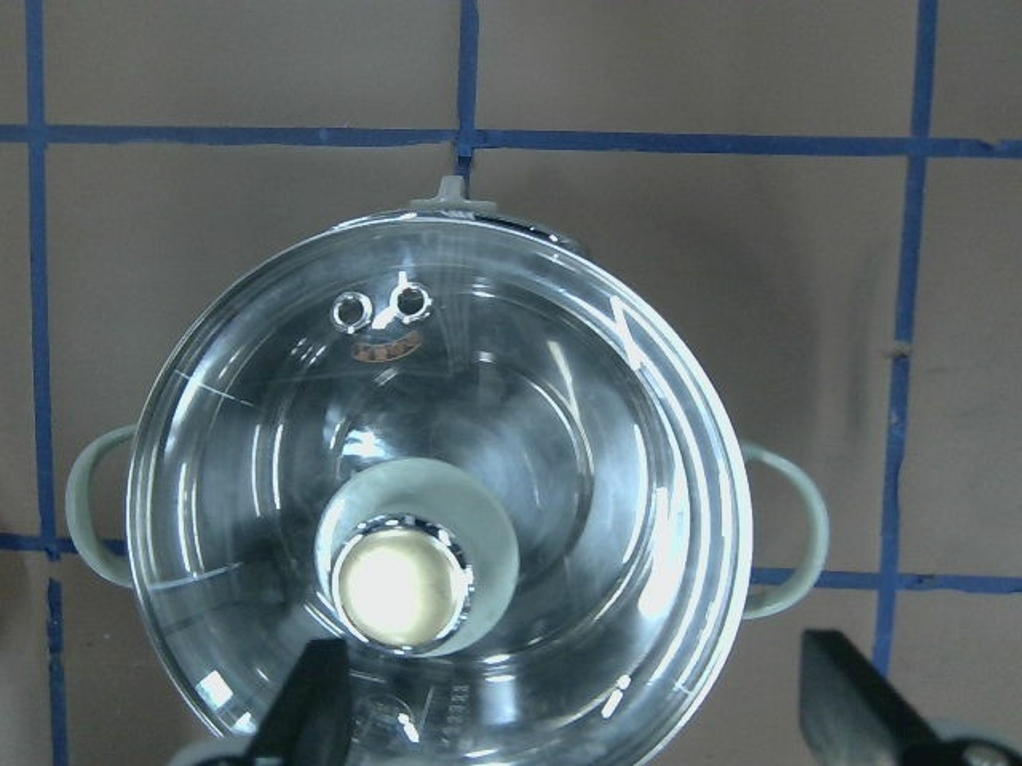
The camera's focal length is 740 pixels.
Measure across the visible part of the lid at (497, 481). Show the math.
True span: about 23.8 cm
Endpoints: (131, 479), (745, 484)
Span in the image = sqrt((745 - 131)^2 + (484 - 479)^2) = 614 px
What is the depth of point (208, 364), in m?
0.29
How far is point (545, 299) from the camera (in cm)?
29.8
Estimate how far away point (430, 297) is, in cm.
31.2
